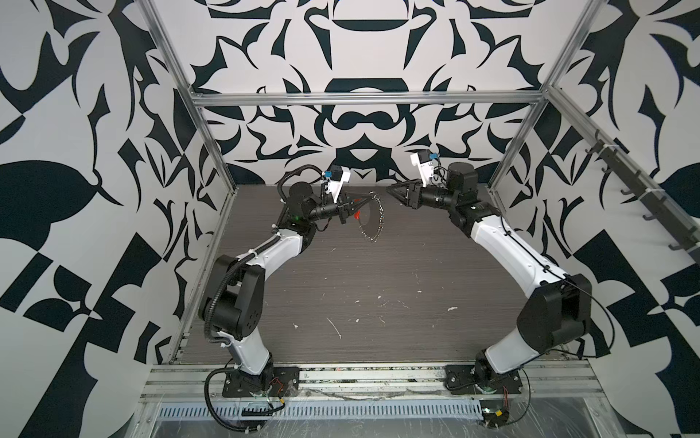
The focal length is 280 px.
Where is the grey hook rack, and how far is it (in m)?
(615, 162), 0.663 m
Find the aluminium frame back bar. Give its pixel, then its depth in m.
(529, 98), 0.978 m
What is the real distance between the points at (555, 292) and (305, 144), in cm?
94.3
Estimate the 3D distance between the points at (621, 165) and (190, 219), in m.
1.257
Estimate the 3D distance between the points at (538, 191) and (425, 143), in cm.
44.3
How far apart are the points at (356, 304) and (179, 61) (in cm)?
95.9
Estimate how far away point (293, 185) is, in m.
0.680
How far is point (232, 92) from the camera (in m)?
0.959
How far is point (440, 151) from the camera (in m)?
1.162
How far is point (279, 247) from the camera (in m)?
0.590
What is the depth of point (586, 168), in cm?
80.1
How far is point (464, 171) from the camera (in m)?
0.621
